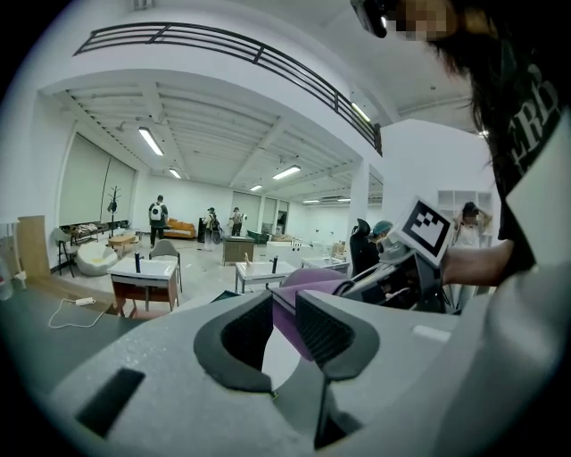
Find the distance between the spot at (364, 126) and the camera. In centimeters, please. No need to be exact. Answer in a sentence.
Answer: Seen from the camera, the spot at (364, 126) lies at a depth of 244 cm.
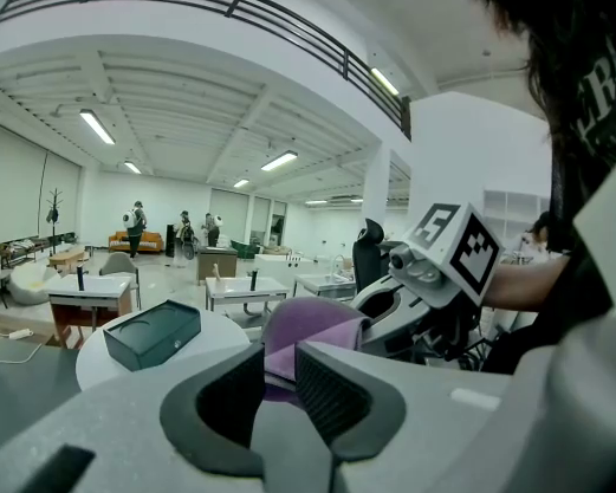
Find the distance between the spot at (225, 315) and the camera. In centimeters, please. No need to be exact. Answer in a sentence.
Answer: Seen from the camera, the spot at (225, 315) lies at a depth of 154 cm.
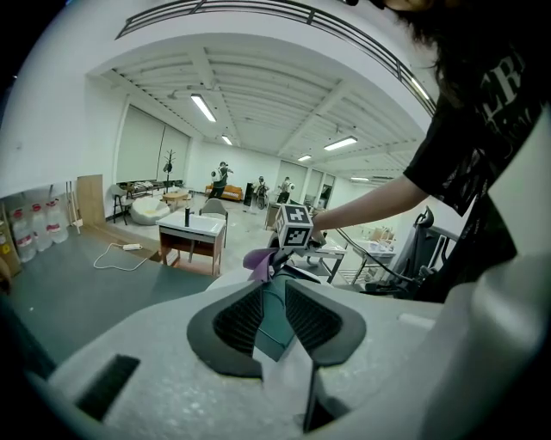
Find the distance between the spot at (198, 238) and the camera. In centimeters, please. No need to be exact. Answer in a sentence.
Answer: Seen from the camera, the spot at (198, 238) lies at a depth of 108 cm.
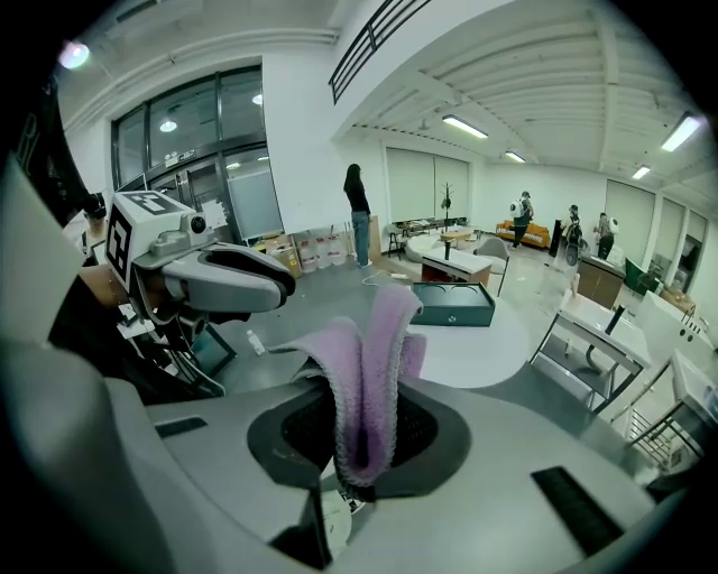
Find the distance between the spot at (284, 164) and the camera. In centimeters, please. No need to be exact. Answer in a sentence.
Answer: Seen from the camera, the spot at (284, 164) lies at a depth of 252 cm.
